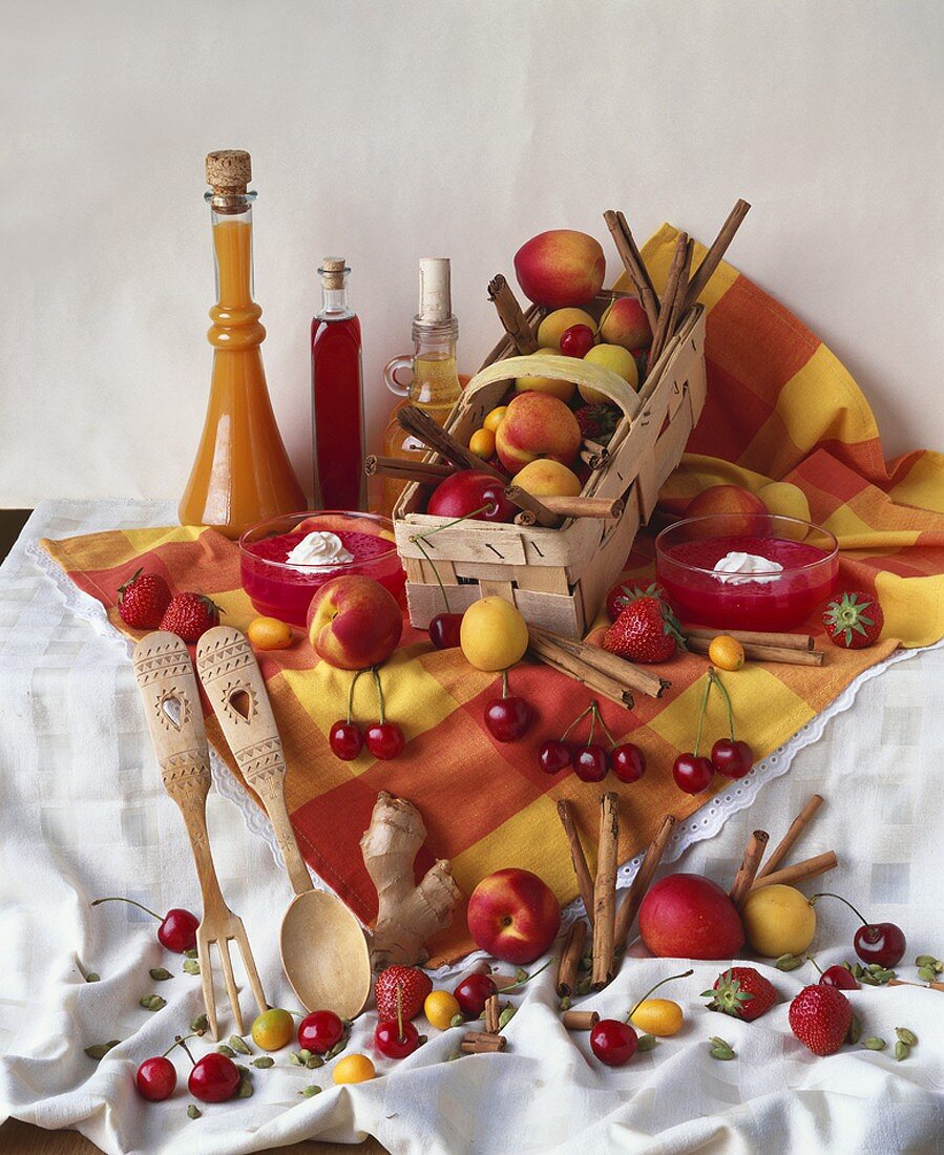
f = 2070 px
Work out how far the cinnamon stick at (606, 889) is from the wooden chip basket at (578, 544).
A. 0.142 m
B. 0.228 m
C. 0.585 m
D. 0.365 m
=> B
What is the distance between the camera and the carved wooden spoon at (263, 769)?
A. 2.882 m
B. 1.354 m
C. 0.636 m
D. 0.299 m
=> B
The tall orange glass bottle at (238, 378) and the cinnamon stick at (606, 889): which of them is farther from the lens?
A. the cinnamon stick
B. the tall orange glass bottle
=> B
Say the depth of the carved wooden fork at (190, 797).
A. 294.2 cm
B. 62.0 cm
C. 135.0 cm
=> C
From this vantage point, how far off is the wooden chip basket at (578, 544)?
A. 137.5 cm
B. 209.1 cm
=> A
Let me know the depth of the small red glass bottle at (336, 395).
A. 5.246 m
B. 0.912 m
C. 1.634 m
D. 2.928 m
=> C
